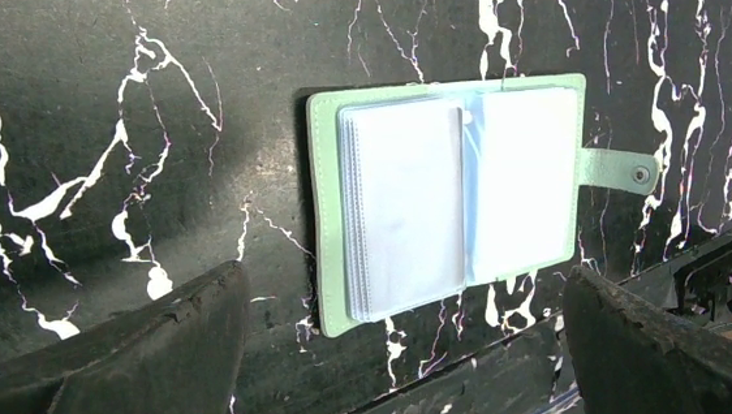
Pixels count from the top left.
The distance between the lens and the spot at [332, 301] is 0.242 m.
Checking the spot at [642, 245] against the spot at [545, 237], the one with less depth is the spot at [545, 237].
The spot at [189, 413] lies at roughly 0.112 m from the camera.
The image puts the spot at [87, 59] at a depth of 0.183 m.
